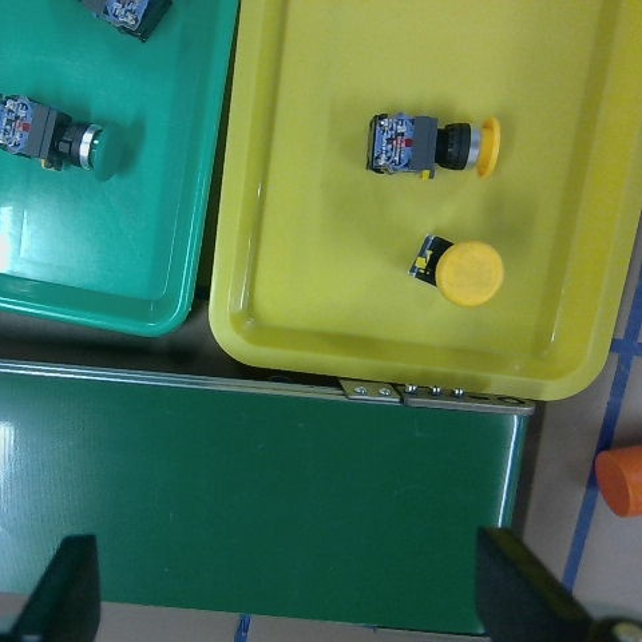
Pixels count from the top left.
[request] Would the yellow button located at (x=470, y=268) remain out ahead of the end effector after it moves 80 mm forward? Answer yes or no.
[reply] Yes
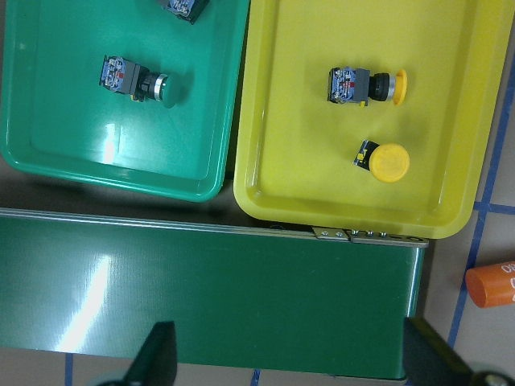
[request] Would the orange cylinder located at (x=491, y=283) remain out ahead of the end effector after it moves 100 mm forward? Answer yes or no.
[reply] Yes
